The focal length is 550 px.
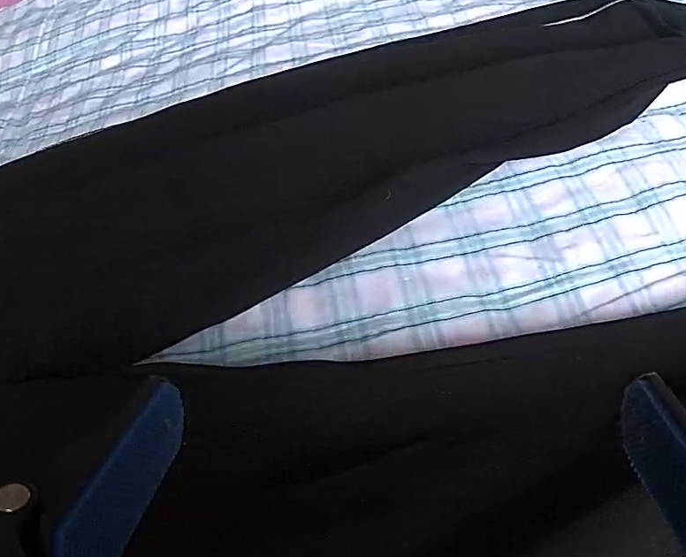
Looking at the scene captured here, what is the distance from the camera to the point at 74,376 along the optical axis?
0.758ft

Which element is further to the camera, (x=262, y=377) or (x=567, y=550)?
(x=262, y=377)

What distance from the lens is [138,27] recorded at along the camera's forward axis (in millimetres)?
469

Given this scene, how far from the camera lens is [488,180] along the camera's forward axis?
0.285 meters

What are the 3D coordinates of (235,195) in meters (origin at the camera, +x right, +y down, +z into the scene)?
(-0.057, -0.043, 0.282)

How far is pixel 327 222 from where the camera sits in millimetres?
269

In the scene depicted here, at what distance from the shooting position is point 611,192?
26.1 centimetres

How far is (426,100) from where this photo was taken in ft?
0.971

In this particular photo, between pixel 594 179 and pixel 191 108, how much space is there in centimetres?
25.2

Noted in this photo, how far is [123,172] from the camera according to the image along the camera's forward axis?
0.998ft

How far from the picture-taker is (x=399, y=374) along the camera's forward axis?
21.6cm

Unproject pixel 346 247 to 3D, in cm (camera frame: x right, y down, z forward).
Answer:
(0.2, -1.5, 26.7)

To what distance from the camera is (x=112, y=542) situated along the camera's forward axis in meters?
0.077

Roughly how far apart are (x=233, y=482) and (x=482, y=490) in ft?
0.308

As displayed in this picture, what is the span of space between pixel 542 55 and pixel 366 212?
0.157 metres

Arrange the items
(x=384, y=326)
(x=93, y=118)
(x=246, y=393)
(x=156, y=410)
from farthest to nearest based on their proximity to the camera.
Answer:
(x=93, y=118) → (x=384, y=326) → (x=246, y=393) → (x=156, y=410)

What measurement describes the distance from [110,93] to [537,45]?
343 mm

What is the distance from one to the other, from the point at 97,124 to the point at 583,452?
1.305 feet

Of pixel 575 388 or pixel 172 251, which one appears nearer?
pixel 575 388

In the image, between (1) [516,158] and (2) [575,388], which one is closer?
(2) [575,388]

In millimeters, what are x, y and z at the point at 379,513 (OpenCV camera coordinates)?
(11, 83, 179)

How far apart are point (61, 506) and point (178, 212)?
228 mm

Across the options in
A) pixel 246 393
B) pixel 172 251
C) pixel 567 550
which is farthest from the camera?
pixel 172 251
